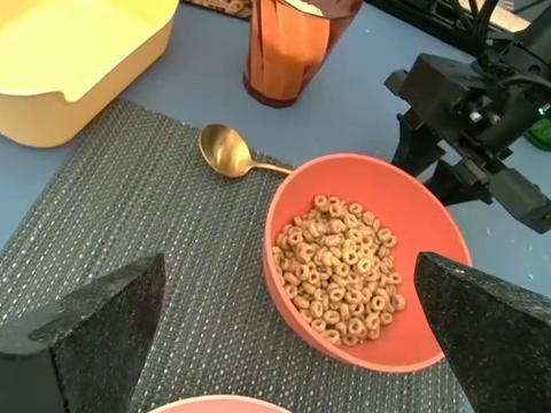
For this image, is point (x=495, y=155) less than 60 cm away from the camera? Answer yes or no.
yes

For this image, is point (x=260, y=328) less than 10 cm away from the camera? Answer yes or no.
no

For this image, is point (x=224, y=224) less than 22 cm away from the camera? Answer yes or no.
no

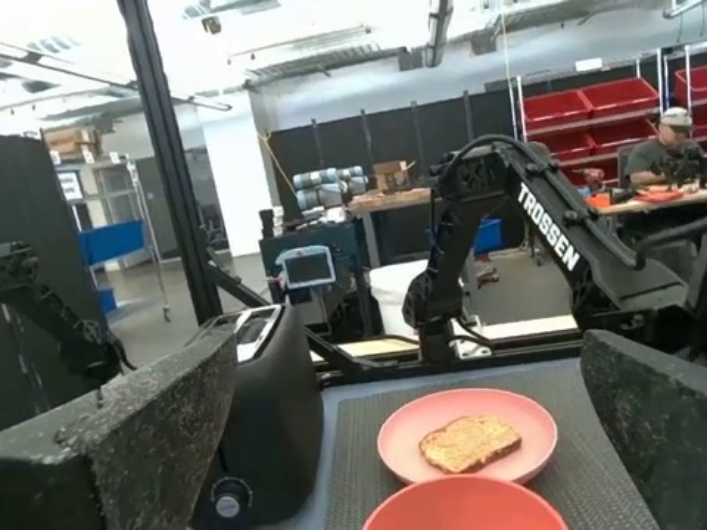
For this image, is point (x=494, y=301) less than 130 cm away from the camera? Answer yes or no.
no

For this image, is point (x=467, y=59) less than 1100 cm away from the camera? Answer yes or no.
yes

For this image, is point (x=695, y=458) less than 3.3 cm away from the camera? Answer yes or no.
no

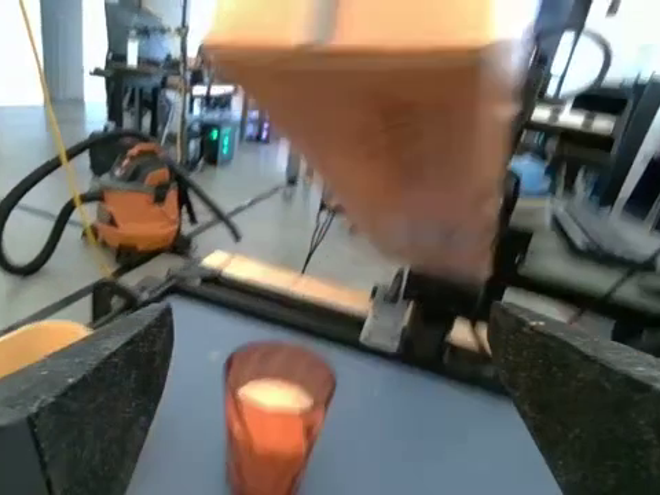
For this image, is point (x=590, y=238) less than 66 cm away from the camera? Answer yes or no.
no

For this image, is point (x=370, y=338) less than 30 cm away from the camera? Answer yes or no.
no

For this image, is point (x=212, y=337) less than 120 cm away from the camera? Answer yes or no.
yes

